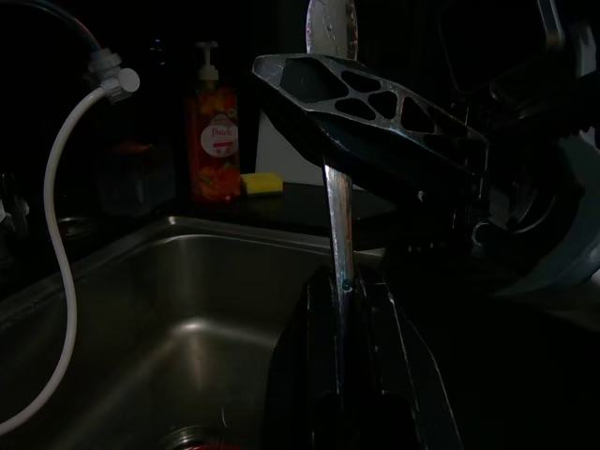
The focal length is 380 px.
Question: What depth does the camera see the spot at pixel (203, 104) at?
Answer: It's 24.9 inches away.

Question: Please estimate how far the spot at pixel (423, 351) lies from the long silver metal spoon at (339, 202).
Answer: Looks like 1.6 inches.

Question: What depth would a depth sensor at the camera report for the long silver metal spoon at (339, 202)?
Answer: It's roughly 3.8 inches from the lens.

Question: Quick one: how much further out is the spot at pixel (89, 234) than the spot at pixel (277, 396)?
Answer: I'd say 18.3 inches.

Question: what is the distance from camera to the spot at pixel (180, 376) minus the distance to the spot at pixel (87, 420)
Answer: That's about 4.1 inches.

